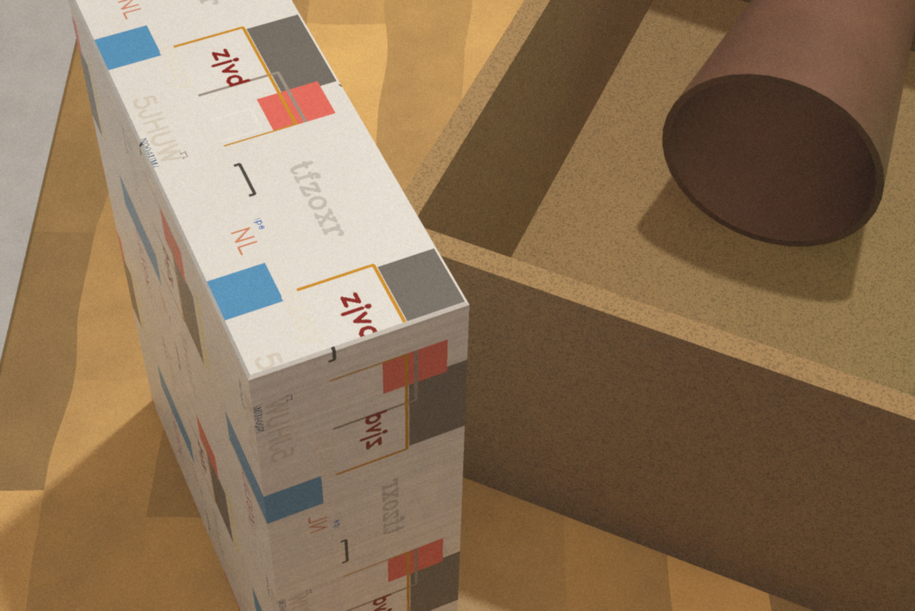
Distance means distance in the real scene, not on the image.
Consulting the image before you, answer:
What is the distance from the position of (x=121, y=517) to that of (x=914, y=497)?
276 millimetres

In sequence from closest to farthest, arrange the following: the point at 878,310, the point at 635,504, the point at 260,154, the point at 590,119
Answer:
the point at 260,154
the point at 635,504
the point at 878,310
the point at 590,119

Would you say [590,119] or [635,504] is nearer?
[635,504]

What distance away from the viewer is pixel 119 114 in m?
0.460

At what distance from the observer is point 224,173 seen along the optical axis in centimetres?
43.6

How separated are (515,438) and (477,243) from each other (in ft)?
0.261

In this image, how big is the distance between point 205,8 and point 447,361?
0.130 metres

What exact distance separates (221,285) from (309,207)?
0.108 feet

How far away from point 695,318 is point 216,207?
28.4cm

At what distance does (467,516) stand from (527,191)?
13.9 centimetres

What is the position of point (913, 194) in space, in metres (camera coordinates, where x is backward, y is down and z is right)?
(-0.709, -0.047, 0.192)

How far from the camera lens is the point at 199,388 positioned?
48.9 centimetres

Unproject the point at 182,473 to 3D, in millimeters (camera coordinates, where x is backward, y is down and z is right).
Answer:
(-619, 62, -101)

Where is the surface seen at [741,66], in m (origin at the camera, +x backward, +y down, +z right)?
(-0.635, -0.090, 0.107)

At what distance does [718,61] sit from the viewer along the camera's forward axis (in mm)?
649

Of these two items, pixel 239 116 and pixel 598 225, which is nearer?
pixel 239 116

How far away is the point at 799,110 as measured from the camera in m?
0.722

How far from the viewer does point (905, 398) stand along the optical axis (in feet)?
1.632

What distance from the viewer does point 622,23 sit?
0.736m

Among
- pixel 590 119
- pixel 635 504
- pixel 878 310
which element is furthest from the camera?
pixel 590 119

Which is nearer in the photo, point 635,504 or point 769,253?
point 635,504

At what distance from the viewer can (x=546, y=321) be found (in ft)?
1.742

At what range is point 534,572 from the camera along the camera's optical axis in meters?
0.596
